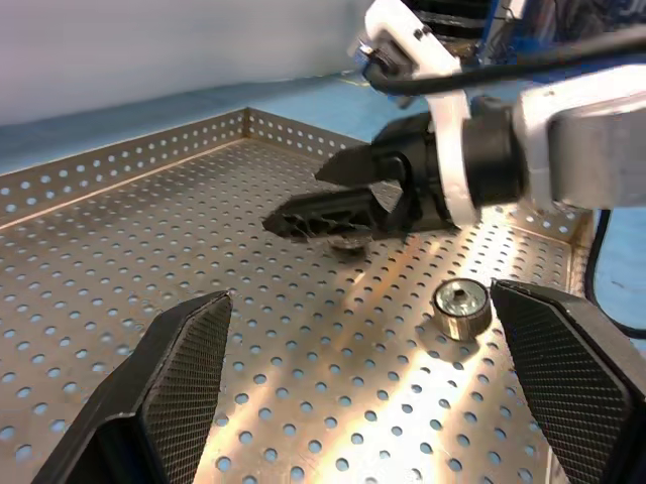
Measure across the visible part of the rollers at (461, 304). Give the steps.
True span ≈ 4.0 cm
Endpoints: (457, 279), (467, 339)
Span in pixels = √((467 − 457)² + (339 − 279)²) = 61 px
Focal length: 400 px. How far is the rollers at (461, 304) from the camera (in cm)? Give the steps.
Distance = focal length × true span / span in pixels = 400 × 4.0 / 61 = 26.2 cm
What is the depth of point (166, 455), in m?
0.07
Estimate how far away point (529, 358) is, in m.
0.09
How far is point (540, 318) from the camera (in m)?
0.08
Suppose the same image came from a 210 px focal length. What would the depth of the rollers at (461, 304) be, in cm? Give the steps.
Distance = focal length × true span / span in pixels = 210 × 4.0 / 61 = 13.8 cm
